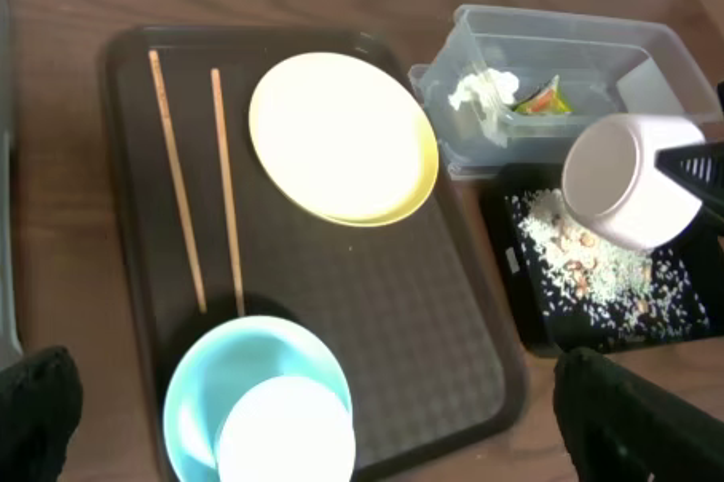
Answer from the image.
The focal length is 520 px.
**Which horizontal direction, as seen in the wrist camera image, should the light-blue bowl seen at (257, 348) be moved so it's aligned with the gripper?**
Right

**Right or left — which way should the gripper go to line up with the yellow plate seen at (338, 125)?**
Right

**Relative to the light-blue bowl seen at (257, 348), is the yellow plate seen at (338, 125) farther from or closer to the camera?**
Farther

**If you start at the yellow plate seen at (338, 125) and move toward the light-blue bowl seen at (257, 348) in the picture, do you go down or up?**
Down

